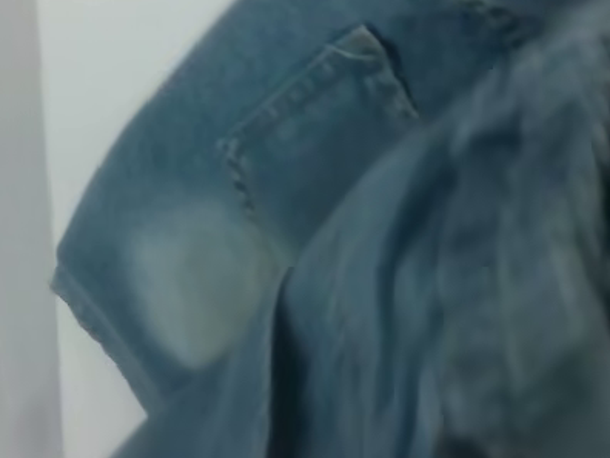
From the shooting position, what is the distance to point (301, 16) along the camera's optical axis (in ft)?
0.918

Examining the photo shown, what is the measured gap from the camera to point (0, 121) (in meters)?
0.511

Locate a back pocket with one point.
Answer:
[315,119]

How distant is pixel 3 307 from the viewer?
2.201ft

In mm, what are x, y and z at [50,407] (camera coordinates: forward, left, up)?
(850, 235, -165)

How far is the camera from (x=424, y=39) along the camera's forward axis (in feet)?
0.826

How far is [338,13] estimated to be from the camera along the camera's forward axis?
26.9 centimetres

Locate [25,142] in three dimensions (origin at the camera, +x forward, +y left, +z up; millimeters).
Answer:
(511, 154, 48)

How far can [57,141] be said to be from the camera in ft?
1.586

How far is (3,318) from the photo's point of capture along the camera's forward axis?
0.690 m

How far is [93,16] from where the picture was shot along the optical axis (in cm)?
39.6
